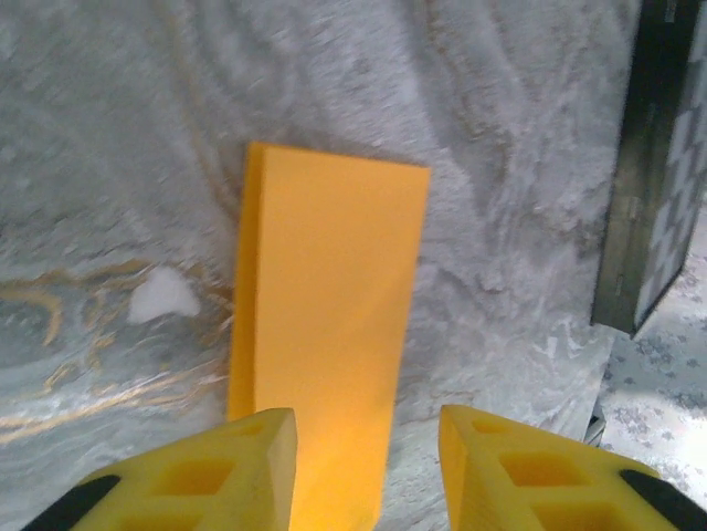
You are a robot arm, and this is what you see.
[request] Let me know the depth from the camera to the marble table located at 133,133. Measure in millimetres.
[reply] Roughly 116 millimetres from the viewpoint.
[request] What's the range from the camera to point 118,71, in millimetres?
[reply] Somewhere near 110 millimetres.
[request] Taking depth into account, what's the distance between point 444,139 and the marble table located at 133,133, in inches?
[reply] That's roughly 5.6 inches.
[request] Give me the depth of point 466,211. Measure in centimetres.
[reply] I'd estimate 24.1 centimetres.
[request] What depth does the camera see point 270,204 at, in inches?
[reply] Estimated at 5.8 inches.
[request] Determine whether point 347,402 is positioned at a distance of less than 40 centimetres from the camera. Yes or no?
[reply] Yes.
